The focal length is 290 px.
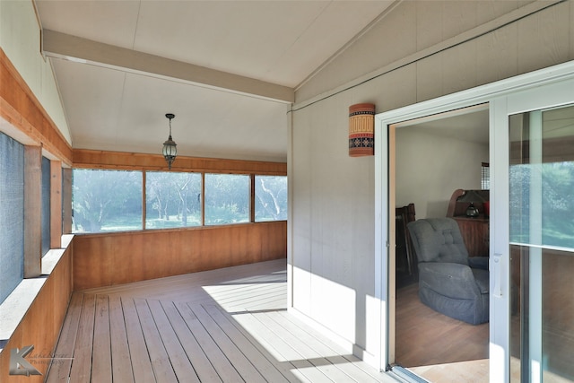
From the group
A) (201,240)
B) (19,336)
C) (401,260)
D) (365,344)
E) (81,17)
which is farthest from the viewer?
(201,240)

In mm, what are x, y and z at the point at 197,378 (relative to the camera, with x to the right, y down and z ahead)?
(-684, 1436, 2246)

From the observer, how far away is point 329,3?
2.11 metres

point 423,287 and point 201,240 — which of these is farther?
point 201,240

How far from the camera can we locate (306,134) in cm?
322

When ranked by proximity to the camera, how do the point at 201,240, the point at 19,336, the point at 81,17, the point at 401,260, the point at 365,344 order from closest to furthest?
the point at 19,336 < the point at 81,17 < the point at 365,344 < the point at 401,260 < the point at 201,240

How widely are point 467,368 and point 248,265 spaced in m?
4.13

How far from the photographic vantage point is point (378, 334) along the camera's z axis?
92.9 inches

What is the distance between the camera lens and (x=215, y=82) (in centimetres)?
288

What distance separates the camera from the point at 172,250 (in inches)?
200

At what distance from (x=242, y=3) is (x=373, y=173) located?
158 centimetres

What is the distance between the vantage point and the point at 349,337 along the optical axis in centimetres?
265

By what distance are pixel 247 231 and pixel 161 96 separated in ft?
11.1

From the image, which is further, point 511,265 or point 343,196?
point 343,196

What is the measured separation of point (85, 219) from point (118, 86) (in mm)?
2380

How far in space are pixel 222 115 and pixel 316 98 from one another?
58.3 inches

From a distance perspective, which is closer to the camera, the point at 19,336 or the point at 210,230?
the point at 19,336

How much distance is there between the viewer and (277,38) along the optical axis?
2.47 metres

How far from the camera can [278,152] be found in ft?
19.6

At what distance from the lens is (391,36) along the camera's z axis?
2270 millimetres

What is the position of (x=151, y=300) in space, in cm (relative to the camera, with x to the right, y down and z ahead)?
(-180, 145, 388)

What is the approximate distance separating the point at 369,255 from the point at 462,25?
172 centimetres

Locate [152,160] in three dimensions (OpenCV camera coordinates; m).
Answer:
(-2.25, -0.52, 4.88)
